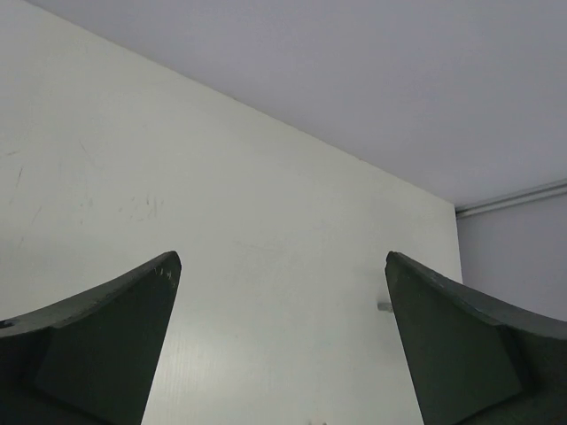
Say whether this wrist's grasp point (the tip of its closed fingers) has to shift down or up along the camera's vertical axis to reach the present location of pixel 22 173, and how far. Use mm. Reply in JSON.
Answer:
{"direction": "up", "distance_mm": 68}

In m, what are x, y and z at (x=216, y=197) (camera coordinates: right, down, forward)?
(-0.108, -0.033, 0.548)

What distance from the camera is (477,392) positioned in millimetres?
78

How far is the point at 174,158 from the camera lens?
1.708ft

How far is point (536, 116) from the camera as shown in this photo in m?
0.615

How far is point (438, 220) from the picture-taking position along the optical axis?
3.039ft

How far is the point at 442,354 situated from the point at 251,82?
0.545 m

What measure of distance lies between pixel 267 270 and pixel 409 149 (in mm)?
410

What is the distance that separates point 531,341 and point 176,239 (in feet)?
1.562

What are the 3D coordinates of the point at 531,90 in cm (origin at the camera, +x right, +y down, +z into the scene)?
(39.6, -20.5, 55.5)

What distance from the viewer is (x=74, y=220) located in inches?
16.62

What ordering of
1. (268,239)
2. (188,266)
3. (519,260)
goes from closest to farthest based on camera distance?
(188,266), (268,239), (519,260)

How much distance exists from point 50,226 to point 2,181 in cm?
6.9

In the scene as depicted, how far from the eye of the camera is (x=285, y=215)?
62.1 cm

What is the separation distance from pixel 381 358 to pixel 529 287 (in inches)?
18.28

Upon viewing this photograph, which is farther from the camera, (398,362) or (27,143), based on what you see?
(398,362)

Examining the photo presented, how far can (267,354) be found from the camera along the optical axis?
53.7 centimetres

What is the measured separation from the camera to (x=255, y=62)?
1.715 ft

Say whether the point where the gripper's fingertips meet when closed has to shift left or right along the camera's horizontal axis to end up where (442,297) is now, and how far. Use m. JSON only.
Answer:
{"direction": "right", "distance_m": 0.045}

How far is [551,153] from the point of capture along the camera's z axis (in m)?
0.728

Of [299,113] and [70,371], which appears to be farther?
[299,113]

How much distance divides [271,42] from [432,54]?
0.231 meters

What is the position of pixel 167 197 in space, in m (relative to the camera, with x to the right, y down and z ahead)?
(-0.169, -0.029, 0.500)

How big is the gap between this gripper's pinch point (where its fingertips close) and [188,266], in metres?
0.375

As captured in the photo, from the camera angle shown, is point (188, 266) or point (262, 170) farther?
point (262, 170)

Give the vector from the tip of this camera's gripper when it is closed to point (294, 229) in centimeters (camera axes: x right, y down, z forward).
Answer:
(1.8, 0.4, 47.5)

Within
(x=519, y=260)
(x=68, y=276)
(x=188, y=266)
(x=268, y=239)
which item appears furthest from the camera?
(x=519, y=260)
